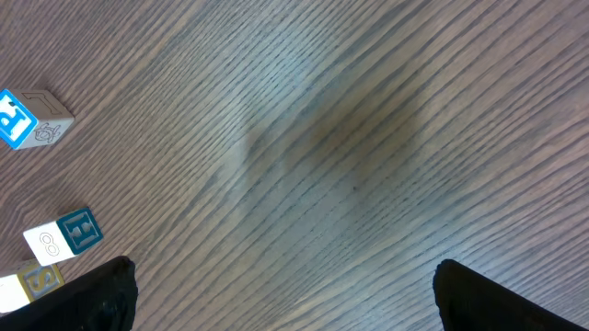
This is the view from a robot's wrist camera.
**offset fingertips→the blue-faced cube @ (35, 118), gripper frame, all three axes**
You'd move 177 mm left, 16 mm up and 125 mm forward.

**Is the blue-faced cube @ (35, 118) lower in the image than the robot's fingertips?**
No.

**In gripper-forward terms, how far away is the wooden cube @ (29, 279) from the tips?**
About 105 mm.

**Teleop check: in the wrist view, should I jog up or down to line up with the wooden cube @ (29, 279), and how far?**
A correction of 113 mm down.

